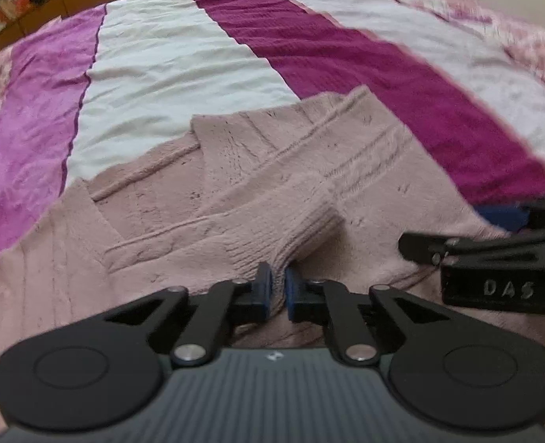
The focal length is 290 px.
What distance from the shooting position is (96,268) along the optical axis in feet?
0.66

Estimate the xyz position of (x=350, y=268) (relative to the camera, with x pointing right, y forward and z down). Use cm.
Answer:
(4.7, 17.2, 2.9)

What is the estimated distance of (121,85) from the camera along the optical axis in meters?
0.39

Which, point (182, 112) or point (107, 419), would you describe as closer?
point (107, 419)

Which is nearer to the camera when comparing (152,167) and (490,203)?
(490,203)

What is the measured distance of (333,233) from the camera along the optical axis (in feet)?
0.54

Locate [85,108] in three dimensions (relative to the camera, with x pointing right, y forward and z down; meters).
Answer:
(-0.302, 0.374, -0.174)

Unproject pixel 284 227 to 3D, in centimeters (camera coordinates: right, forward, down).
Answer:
(0.8, 18.1, 0.3)

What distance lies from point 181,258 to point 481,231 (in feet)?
0.65

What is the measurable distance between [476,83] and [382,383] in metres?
0.38

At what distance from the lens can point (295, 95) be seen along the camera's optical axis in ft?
0.98

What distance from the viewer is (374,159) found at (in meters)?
0.21

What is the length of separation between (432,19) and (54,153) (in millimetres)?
682

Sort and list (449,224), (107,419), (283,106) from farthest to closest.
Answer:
1. (283,106)
2. (449,224)
3. (107,419)

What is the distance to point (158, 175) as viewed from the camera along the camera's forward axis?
0.25 m

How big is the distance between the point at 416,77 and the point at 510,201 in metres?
0.19

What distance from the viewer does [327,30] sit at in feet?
1.29

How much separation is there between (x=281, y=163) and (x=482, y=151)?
189 millimetres

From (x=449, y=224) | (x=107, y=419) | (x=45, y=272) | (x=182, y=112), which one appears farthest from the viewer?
(x=182, y=112)

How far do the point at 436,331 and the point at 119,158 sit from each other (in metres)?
0.31

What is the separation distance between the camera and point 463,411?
0.04 m

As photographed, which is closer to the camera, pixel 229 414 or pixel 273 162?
pixel 229 414

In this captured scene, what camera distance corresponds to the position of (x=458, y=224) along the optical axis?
167 mm
